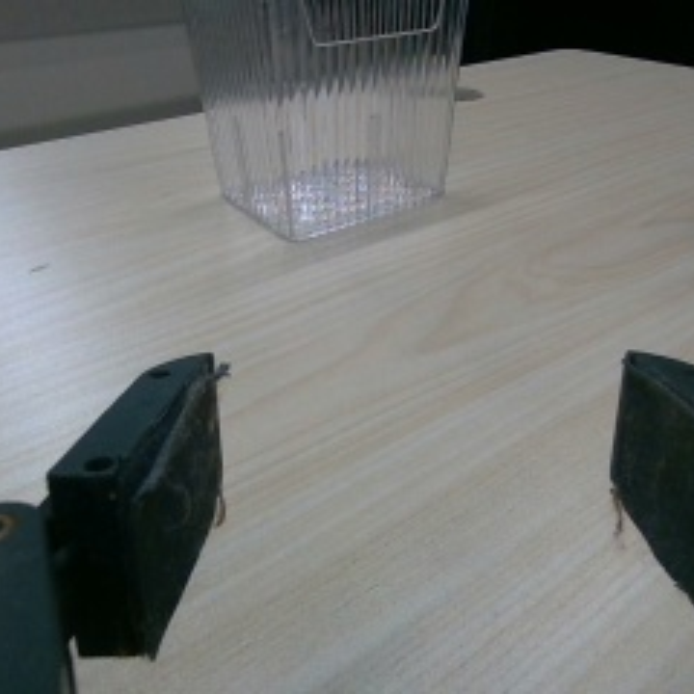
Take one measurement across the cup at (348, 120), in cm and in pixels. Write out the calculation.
True size ~ 12.0 cm
Endpoints: (206, 120), (452, 120)
Size in the image = 452 - 206 = 246 px
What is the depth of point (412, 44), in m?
0.274
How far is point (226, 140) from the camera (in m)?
0.303
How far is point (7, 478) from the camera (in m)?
0.172
